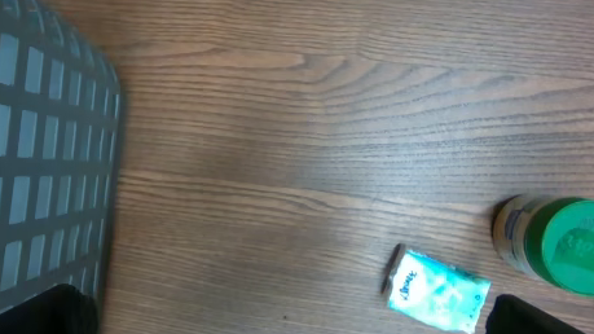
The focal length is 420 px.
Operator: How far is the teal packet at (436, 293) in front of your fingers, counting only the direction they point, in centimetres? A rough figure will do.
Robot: 19 cm
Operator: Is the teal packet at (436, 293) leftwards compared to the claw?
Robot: no
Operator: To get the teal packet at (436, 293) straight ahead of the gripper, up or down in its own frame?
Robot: down
